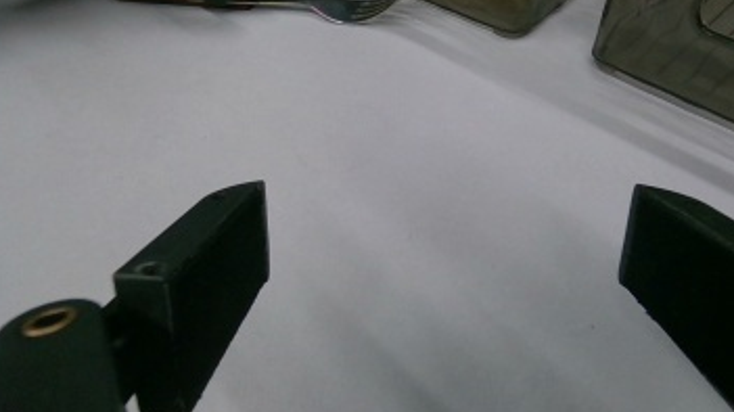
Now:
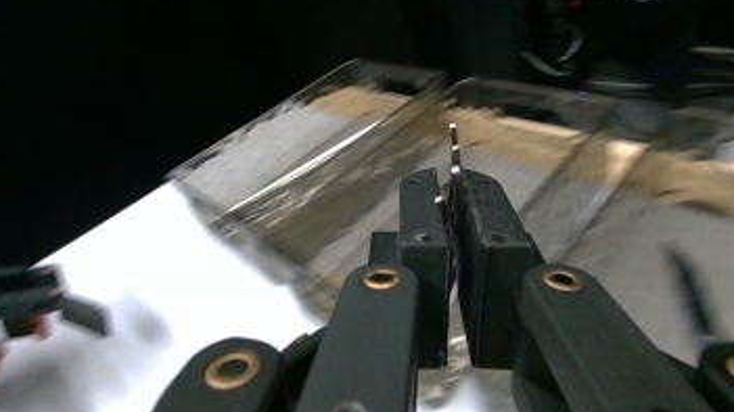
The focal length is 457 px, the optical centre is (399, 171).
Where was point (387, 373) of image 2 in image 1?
on the gripper
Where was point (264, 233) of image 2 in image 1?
out of view
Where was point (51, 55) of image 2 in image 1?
out of view
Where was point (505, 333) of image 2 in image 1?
on the gripper
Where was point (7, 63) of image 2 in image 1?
out of view
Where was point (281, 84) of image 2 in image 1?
out of view
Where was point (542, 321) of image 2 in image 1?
on the gripper
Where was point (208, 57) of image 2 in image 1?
out of view
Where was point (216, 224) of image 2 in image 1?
out of view
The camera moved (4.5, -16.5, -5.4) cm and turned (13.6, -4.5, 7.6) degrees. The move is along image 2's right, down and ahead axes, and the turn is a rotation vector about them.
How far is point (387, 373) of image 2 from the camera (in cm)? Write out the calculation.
Match in image 1: it moves with the camera, so can't triangulate
Estimated depth ≈ 5.0 cm
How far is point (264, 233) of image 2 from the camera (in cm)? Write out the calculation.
Match in image 1: out of view, so can't triangulate
Estimated depth ≈ 45.5 cm
